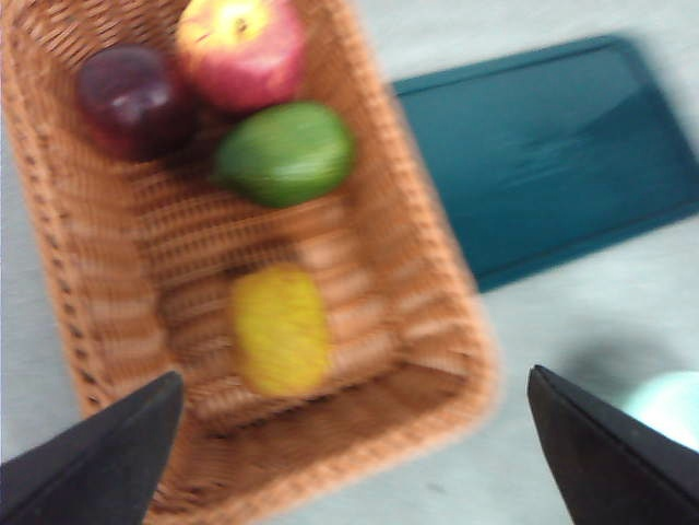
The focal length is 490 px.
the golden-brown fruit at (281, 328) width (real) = 4.7 centimetres
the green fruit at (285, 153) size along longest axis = 8.0 centimetres
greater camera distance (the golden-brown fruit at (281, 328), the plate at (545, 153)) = the plate
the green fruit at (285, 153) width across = 5.6 centimetres
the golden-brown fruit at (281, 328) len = 6.7 centimetres
